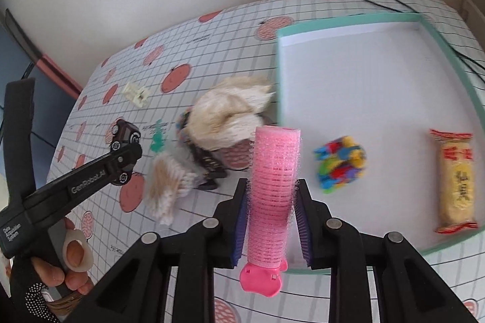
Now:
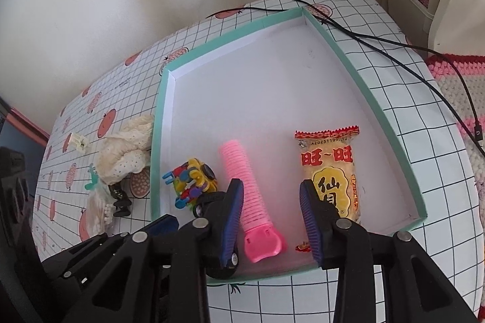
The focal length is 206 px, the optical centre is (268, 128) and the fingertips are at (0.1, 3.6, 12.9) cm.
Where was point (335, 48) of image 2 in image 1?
[453, 63]
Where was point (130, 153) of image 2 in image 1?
[247, 115]
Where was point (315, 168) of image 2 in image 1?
[453, 162]
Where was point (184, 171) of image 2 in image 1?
[343, 148]
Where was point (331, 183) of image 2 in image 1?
[464, 176]
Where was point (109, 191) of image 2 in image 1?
[191, 157]
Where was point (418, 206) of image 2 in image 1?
out of view
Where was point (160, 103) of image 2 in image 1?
[280, 68]
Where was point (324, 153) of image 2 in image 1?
[458, 151]
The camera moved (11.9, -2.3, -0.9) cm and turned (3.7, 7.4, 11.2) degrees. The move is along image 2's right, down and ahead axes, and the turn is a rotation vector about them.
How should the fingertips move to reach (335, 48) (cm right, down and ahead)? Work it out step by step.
Same point in image 1: (453, 63)
Lens distortion: too large to triangulate
Estimated depth ≈ 21.6 cm
Right of the camera ≈ 7.7 cm
Down from the camera ≈ -9.2 cm
From the fingertips = (right, down, depth) - fingertips = (7.7, -9.2, 21.6) - (0.1, 3.6, 12.9) = (7.6, -12.8, 8.7) cm
Between the fingers? no
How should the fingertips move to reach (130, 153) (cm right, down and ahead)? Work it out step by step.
Same point in image 1: (247, 115)
Lens distortion: too large to triangulate
Estimated depth ≈ 20.6 cm
Right of the camera ≈ -16.6 cm
Down from the camera ≈ 2.9 cm
From the fingertips = (right, down, depth) - fingertips = (-16.6, 2.9, 20.6) - (0.1, 3.6, 12.9) = (-16.7, -0.7, 7.7) cm
Between the fingers? no
